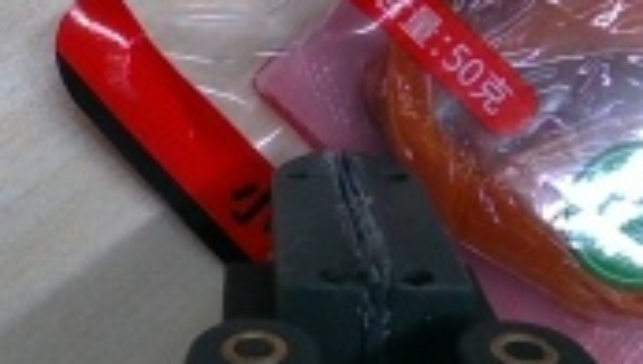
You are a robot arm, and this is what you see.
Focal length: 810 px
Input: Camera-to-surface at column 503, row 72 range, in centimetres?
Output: about 9.8 cm
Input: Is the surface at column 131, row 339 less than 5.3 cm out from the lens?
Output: no
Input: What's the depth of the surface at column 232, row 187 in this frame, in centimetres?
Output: about 10.0 cm
